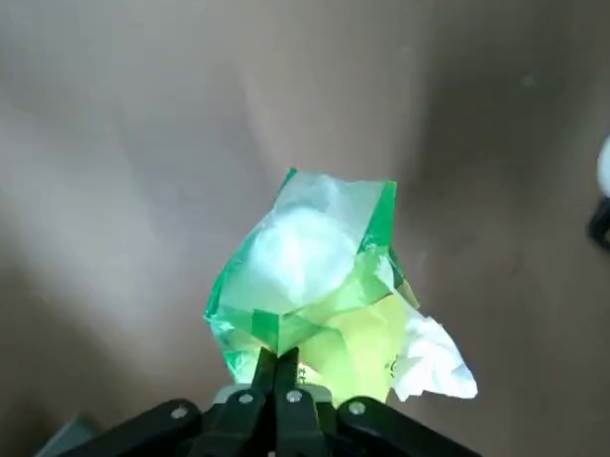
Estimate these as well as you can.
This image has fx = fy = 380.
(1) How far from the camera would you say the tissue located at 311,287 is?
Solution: Roughly 14.4cm.
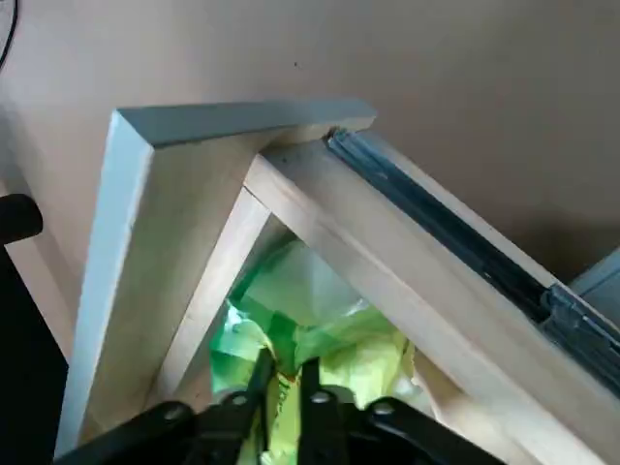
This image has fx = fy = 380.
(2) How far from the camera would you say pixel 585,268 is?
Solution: Roughly 31.6cm.
